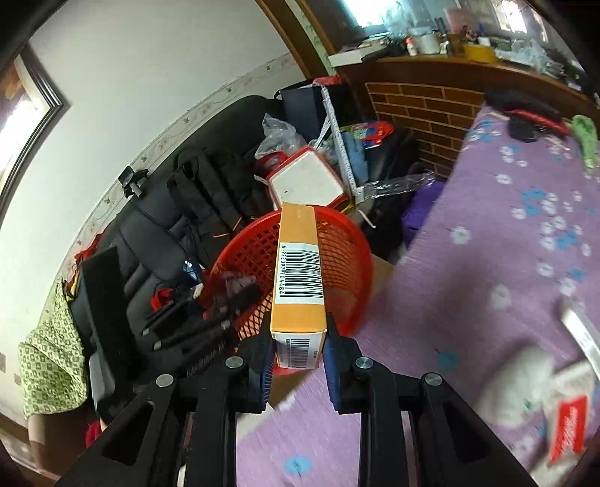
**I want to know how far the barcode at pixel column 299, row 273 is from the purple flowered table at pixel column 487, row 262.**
Approximately 20.1 cm.

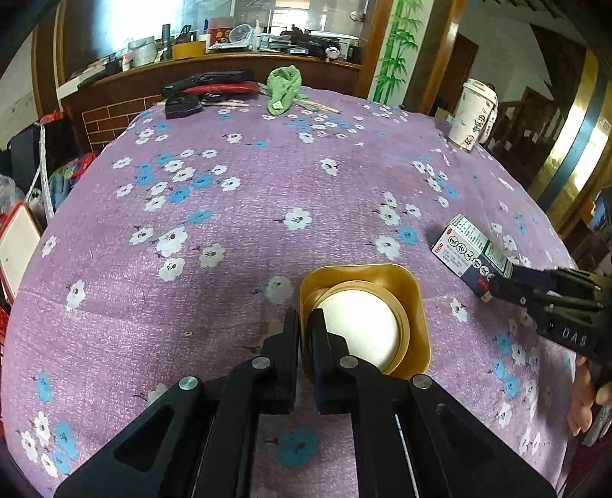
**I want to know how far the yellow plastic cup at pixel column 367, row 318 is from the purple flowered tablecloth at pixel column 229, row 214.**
Approximately 13.1 cm.

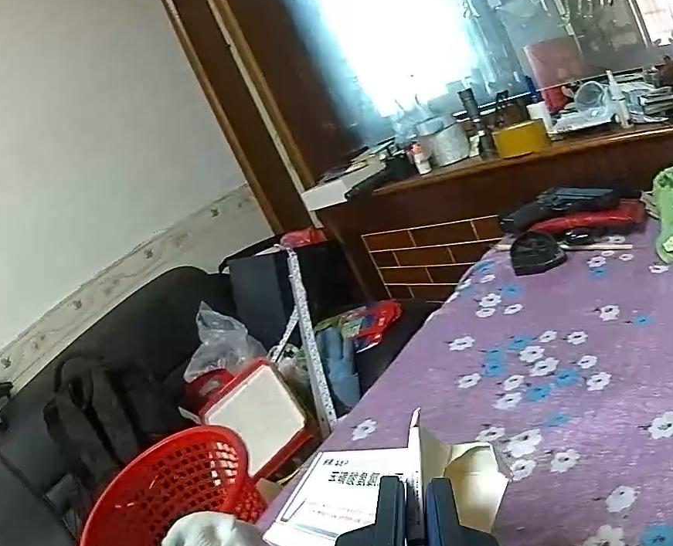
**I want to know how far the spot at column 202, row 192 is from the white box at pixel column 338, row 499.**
Approximately 166.5 cm.

